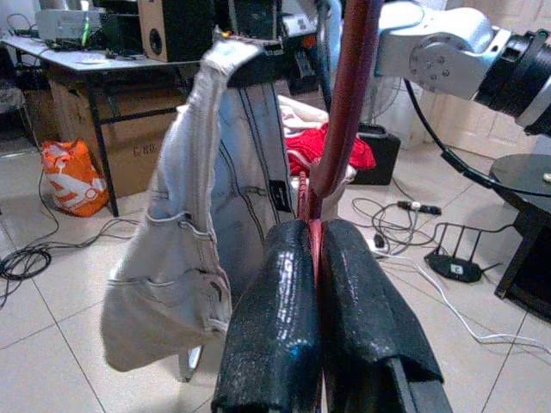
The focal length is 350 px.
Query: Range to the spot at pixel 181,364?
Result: 947 mm.
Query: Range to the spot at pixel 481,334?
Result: 1222 mm.
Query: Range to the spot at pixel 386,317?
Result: 60 mm.
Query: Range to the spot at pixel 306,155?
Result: 785 mm.
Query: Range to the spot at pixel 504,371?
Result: 1107 mm.
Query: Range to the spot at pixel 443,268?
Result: 1496 mm.
